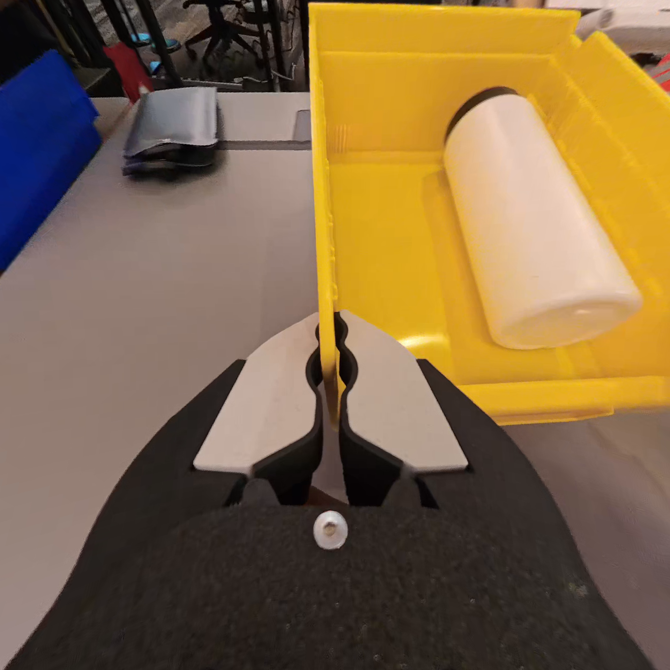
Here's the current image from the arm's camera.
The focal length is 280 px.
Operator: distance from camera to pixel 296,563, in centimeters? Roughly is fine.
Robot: About 5 cm.
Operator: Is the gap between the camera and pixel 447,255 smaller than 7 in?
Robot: no
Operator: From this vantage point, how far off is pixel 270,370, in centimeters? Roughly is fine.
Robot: Around 9 cm.
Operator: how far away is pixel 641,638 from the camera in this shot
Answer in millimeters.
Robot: About 151 mm.
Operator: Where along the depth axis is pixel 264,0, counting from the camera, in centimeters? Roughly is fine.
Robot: Maybe 208 cm.
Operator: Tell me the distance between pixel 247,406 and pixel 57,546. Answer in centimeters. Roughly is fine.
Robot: They're about 21 cm apart.
